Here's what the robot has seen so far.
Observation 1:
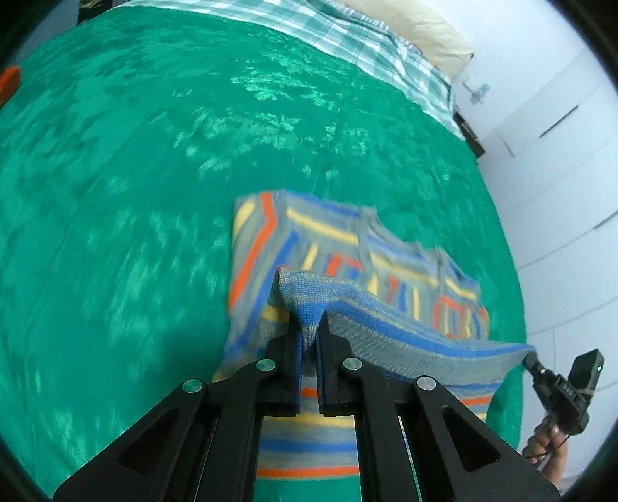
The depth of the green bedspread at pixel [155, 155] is 7.9 in.
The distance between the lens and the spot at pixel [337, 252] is 9.6 in.
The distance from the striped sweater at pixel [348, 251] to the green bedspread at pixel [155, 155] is 9.3 in.
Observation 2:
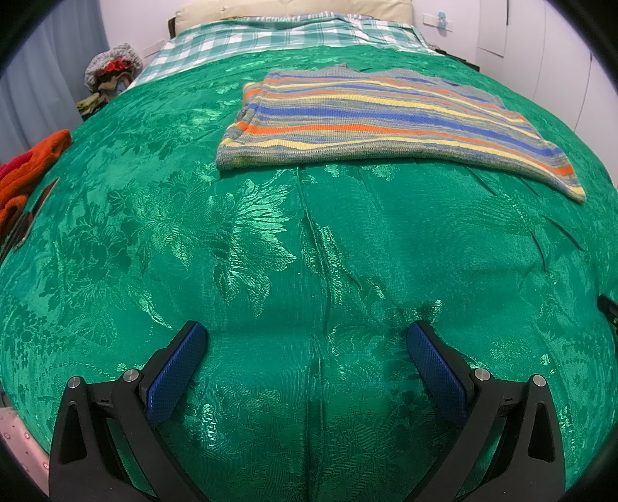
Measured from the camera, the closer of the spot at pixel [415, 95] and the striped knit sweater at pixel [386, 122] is the striped knit sweater at pixel [386, 122].
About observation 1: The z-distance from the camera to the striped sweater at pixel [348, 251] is 9.8 in.
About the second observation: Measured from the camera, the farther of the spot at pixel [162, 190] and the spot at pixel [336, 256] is the spot at pixel [162, 190].
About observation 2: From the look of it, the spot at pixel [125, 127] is 11.0 in from the camera.
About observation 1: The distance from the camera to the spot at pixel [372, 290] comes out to 9.6 in.
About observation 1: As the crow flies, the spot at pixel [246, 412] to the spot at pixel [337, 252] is 8.0 in.
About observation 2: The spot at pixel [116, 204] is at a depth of 5.7 in.
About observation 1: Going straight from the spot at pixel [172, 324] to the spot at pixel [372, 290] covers 7.7 in.
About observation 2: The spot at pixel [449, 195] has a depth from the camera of 4.8 in.
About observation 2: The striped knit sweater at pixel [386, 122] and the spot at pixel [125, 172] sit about 9.6 in from each other.
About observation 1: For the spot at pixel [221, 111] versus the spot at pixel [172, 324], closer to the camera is the spot at pixel [172, 324].
